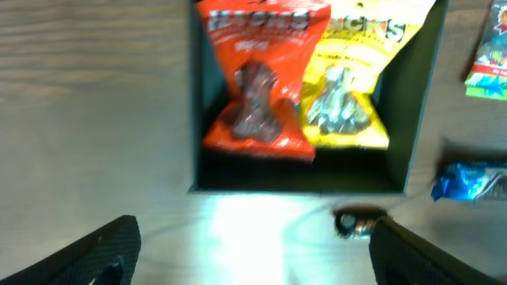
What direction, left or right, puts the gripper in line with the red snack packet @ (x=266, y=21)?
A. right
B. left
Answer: A
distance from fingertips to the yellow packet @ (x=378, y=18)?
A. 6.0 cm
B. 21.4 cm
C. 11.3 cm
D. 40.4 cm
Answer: B
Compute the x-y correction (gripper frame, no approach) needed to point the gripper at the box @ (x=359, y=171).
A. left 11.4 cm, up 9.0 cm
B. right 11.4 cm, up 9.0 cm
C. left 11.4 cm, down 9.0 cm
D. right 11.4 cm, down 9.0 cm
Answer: D
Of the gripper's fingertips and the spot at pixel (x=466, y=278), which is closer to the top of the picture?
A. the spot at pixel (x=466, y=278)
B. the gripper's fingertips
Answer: B
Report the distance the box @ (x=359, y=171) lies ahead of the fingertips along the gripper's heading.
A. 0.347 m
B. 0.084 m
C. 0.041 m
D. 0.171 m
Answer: D
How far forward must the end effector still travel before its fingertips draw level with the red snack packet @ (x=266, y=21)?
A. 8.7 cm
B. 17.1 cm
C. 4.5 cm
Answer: B
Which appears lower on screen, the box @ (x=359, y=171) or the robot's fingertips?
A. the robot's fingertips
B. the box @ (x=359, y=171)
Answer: A
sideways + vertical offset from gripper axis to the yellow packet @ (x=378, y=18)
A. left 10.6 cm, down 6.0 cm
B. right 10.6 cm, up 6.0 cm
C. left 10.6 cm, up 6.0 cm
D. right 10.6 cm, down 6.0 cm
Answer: B
